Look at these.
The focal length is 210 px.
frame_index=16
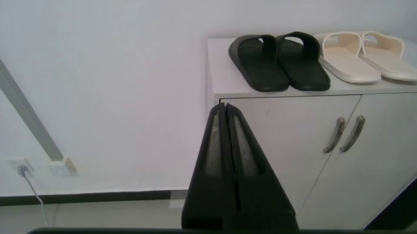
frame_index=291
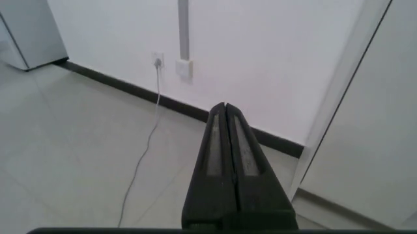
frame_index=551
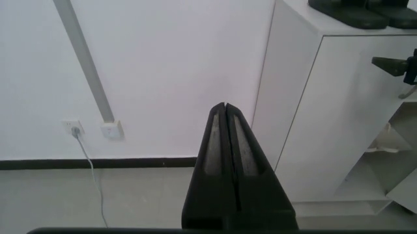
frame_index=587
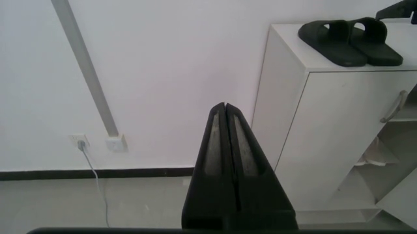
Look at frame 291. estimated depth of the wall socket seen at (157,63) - 80.2 cm
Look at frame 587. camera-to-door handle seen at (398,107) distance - 38.6 cm
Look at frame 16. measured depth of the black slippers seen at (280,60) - 32.8 cm
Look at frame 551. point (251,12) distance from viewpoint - 48.9 cm
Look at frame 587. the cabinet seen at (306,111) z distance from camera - 38.6 cm
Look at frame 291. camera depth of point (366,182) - 42.5 cm
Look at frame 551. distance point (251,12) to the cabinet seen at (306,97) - 25.4 cm
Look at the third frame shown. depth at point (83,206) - 72.6 cm
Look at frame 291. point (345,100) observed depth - 35.3 cm
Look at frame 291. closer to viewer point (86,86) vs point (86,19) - point (86,19)
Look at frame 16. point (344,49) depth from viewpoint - 36.8 cm
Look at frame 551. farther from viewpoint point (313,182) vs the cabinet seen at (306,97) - point (313,182)
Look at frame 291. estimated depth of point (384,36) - 28.3 cm
